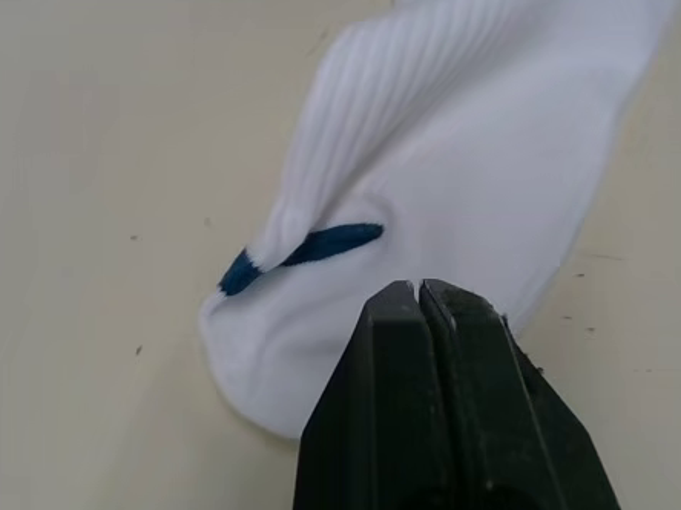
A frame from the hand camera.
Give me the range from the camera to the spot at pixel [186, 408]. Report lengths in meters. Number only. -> 0.114
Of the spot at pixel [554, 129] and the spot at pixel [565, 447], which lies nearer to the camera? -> spot at pixel [565, 447]
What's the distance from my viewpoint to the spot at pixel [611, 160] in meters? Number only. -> 0.129
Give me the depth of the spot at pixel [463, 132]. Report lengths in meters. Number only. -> 0.131
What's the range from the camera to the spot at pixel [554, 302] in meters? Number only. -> 0.115
